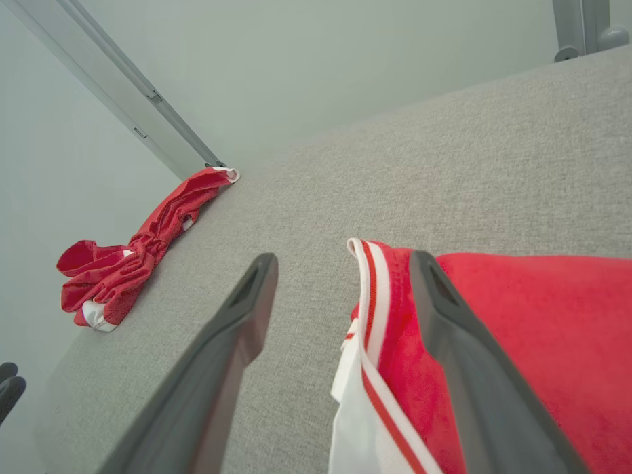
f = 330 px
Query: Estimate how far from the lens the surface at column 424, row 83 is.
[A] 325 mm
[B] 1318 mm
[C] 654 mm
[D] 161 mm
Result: [C]
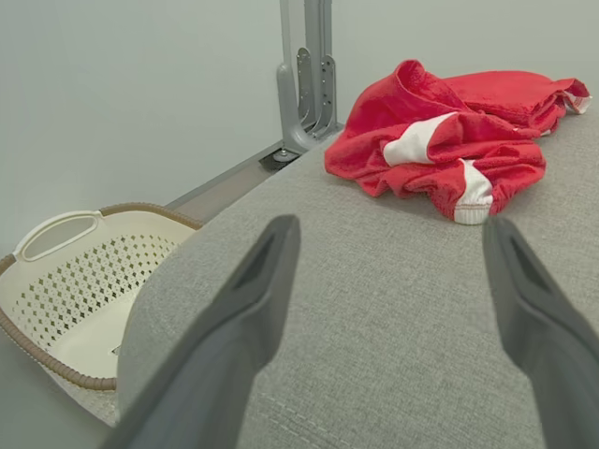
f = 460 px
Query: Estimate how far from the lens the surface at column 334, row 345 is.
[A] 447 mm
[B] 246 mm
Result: [B]
